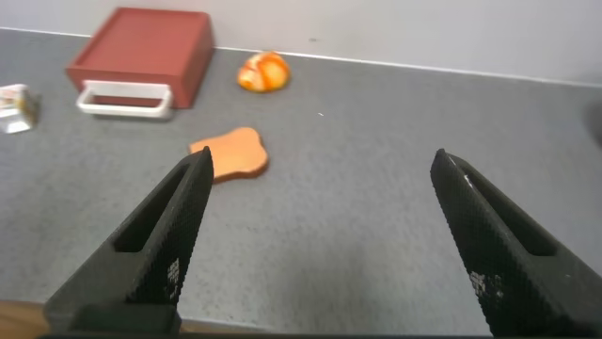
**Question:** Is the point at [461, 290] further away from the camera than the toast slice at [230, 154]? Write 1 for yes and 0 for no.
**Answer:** 0

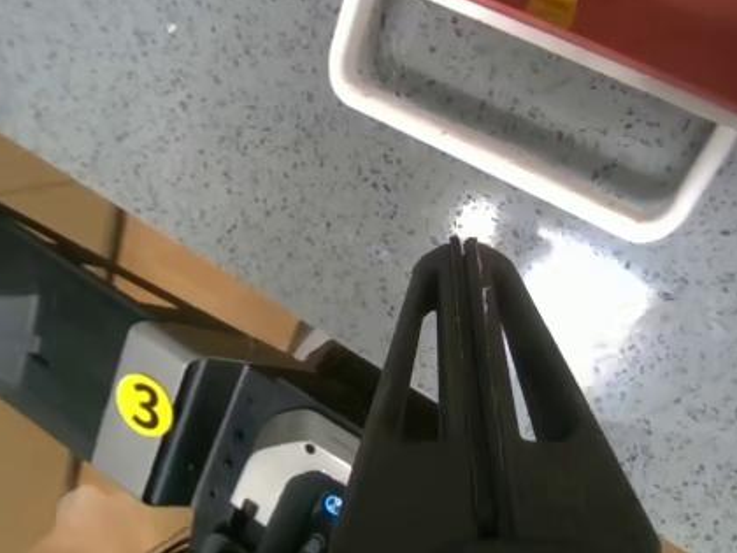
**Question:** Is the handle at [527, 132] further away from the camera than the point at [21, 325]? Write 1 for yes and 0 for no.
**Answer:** 0

